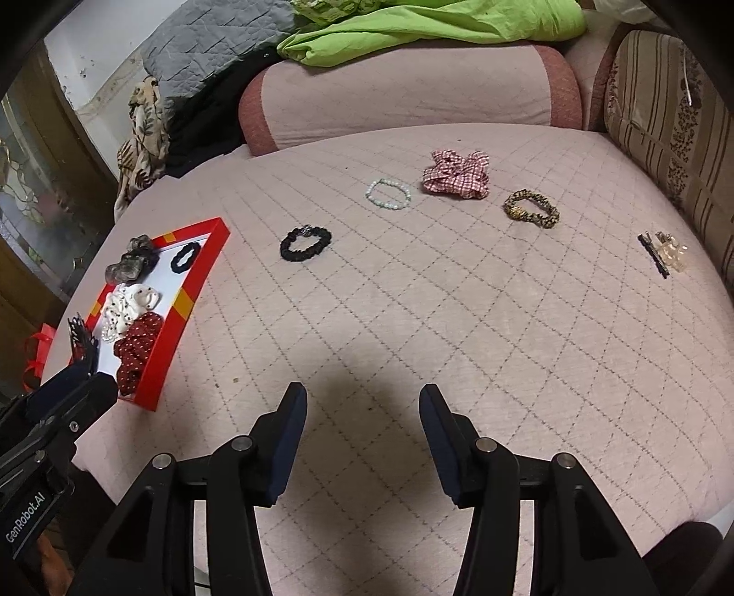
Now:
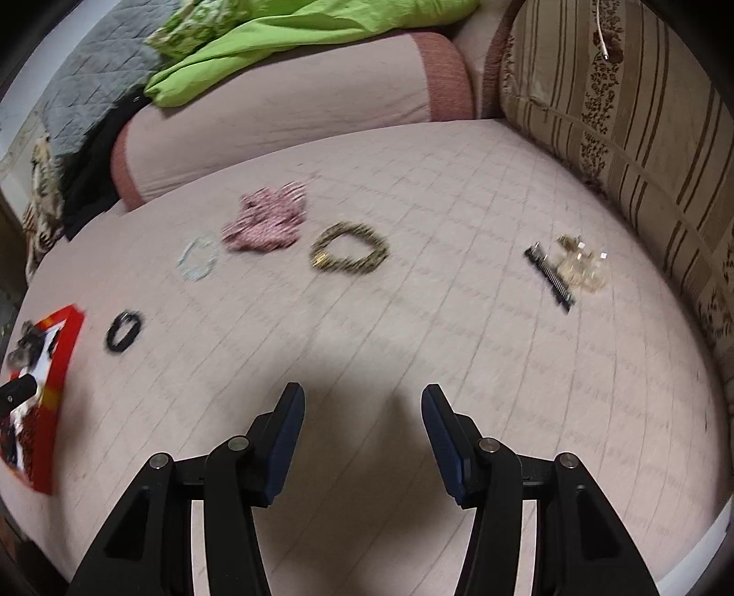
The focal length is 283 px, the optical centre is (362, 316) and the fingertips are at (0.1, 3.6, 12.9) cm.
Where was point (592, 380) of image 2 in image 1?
[682, 322]
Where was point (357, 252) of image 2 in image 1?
[540, 212]
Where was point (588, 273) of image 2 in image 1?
[675, 258]
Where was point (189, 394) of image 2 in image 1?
[417, 291]
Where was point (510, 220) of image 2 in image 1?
[627, 214]
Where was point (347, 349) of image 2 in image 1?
[549, 272]
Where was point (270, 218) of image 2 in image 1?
[470, 174]
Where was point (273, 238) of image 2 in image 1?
[474, 189]
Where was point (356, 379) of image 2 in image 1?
[559, 291]
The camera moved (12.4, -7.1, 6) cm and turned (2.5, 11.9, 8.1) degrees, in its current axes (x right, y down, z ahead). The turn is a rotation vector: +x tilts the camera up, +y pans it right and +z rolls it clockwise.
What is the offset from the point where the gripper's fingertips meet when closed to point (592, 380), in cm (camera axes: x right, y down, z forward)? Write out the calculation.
In image 1: (682, 322)
Lens distortion: too large to triangulate
Estimated depth ≈ 13.5 cm
Right of the camera ≈ 15.0 cm
Down from the camera ≈ 4.1 cm
From the fingertips = (right, down, depth) − fingertips = (15.0, 4.1, 13.5) − (0.1, 3.6, 12.9) = (14.9, 0.5, 0.6) cm
Between the fingers? no
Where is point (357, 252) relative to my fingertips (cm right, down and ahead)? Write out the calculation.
In image 1: (540, 212)
Lens distortion: too large to triangulate
Estimated depth ≈ 23.2 cm
Right of the camera ≈ -0.4 cm
Down from the camera ≈ -5.4 cm
From the fingertips = (right, down, depth) − fingertips = (-0.4, -5.4, 23.2) − (0.1, 3.6, 12.9) = (-0.5, -9.0, 10.3) cm
Between the fingers? no
